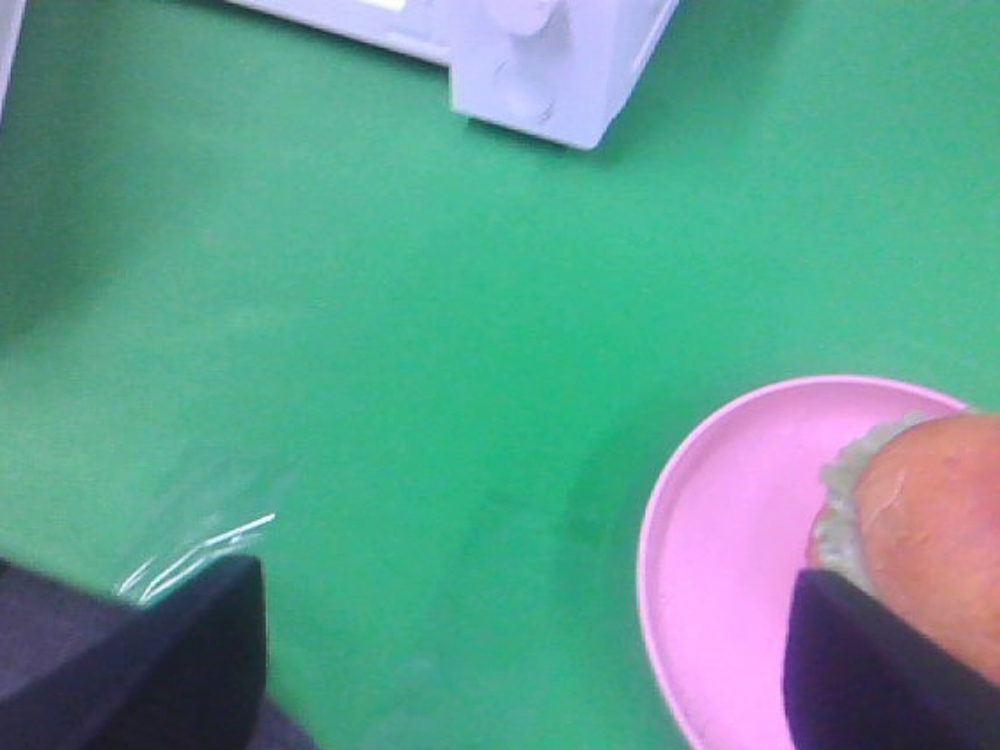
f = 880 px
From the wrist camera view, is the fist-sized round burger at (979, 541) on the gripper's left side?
no
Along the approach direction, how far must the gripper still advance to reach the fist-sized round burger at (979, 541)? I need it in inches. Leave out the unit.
6.4
